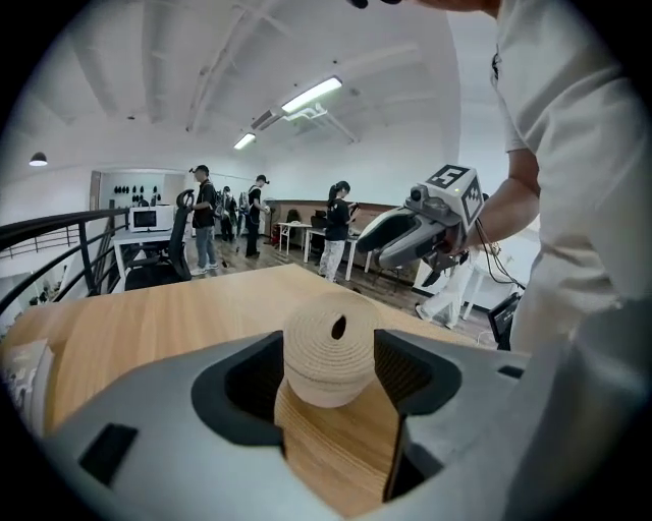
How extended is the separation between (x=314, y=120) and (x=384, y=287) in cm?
326.2

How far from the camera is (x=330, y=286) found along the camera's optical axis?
588mm

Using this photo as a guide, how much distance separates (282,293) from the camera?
0.487 m

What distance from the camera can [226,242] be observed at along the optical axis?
396.3 centimetres

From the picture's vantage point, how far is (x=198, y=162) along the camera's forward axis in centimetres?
349.1

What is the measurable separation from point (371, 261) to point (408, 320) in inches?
109.57

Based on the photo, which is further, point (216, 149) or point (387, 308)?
point (216, 149)

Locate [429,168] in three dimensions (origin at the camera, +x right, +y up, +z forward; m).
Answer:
(1.716, 1.524, 2.130)

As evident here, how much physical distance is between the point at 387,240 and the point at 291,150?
5162 millimetres

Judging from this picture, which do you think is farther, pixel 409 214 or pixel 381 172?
pixel 381 172

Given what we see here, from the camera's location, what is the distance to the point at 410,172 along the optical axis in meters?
2.353

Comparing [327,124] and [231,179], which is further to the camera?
[231,179]

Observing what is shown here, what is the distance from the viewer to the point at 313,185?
12.398 ft

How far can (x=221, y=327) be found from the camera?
0.949 ft

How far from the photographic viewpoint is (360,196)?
3.053 metres

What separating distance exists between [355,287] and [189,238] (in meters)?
5.063

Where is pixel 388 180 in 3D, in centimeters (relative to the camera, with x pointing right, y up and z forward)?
(113.4, 145.8, 262.2)
